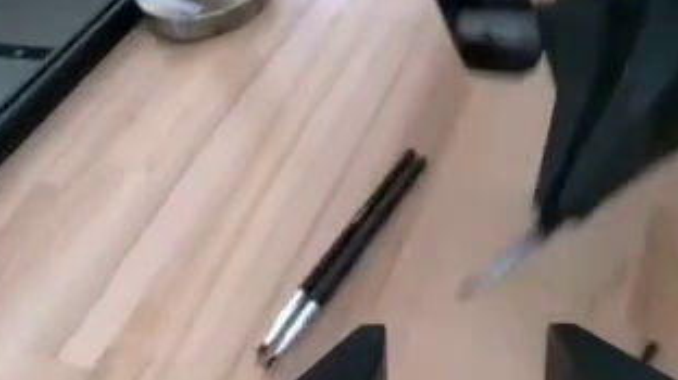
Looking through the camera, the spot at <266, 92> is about 45.8 centimetres away.
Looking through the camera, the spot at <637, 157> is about 23.0 centimetres away.
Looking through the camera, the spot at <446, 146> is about 38.4 centimetres away.
